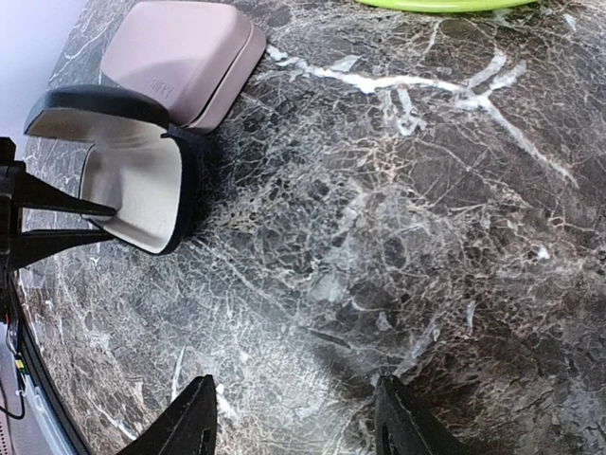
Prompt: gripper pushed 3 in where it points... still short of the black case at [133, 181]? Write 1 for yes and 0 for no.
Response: 1

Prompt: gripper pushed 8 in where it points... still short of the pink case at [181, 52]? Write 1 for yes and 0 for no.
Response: 0

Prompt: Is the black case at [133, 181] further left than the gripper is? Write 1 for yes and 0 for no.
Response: 1

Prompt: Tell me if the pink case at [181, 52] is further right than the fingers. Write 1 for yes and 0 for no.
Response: 0

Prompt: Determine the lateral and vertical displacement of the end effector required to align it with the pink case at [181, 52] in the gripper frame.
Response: 2.3 in left, then 4.2 in up

